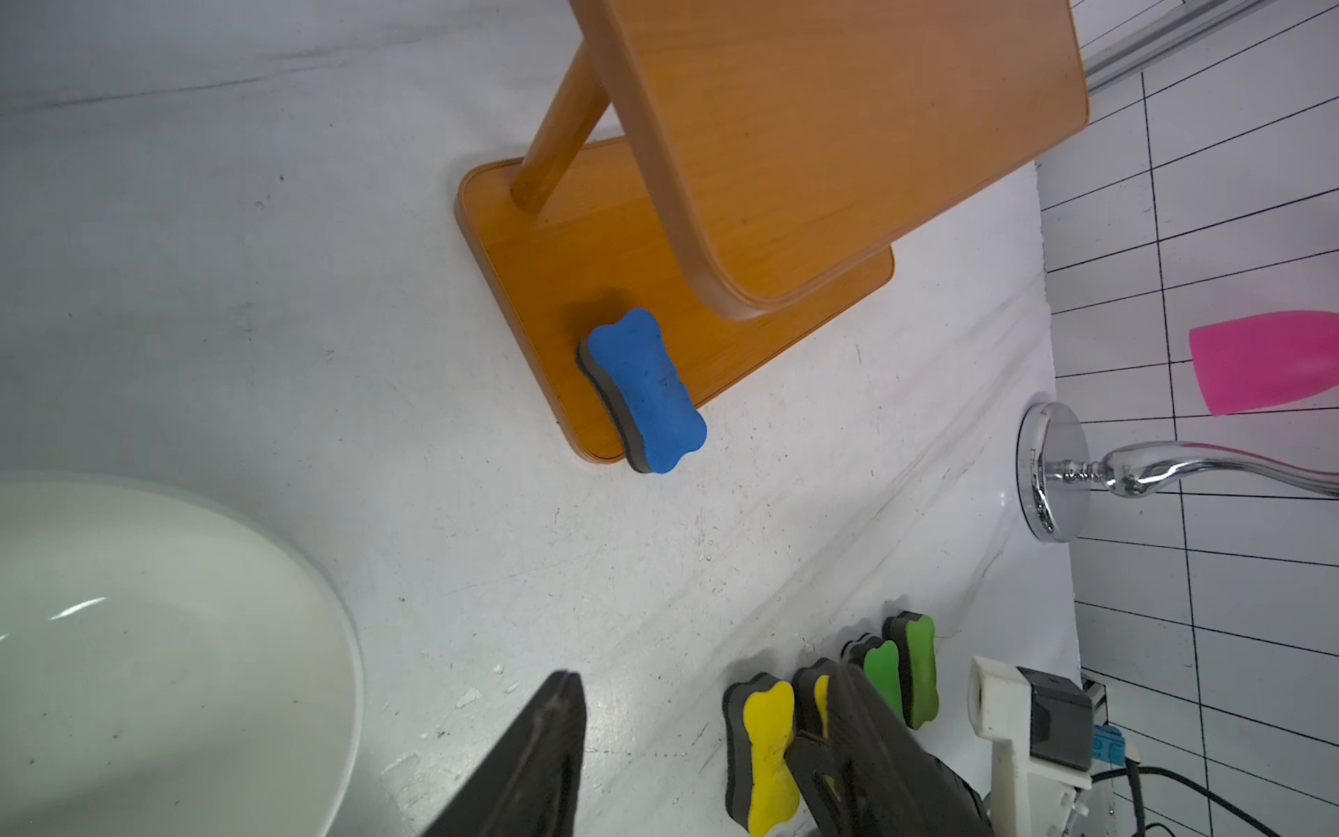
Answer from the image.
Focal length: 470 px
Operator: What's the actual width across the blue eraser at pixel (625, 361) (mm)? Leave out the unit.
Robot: 36
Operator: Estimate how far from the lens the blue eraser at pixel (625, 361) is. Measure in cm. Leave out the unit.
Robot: 21
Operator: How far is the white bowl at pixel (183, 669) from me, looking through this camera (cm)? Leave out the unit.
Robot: 15
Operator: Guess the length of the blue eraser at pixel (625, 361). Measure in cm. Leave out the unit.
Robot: 7
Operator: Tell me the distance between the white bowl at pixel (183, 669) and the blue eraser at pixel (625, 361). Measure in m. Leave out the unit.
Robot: 0.18
